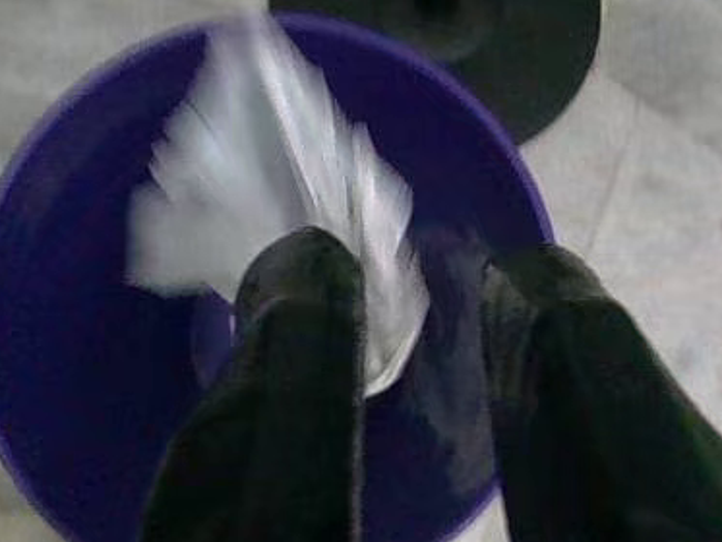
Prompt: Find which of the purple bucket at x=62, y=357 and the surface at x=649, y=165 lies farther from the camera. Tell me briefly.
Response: The surface at x=649, y=165 is further away.

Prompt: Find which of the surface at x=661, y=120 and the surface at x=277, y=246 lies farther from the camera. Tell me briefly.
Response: The surface at x=661, y=120 is further away.

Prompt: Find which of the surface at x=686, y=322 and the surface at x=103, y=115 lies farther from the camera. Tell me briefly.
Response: The surface at x=686, y=322 is further away.

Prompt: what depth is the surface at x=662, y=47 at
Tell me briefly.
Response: It's roughly 69.0 cm from the lens.

